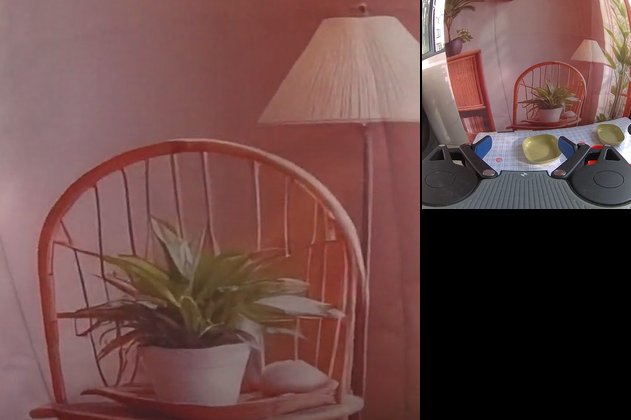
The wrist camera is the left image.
- What's the depth of the surface at 73,270 in this frame? Answer in cm.
- approximately 63.9 centimetres
- The surface at 78,213 is how far from the camera? Answer in cm.
- approximately 62.3 centimetres
- What's the range from the camera to the surface at 360,341? Answer in cm.
- approximately 62.8 centimetres
- Determine whether the surface at 33,343 or the surface at 238,105 is closer to the camera.
- the surface at 238,105
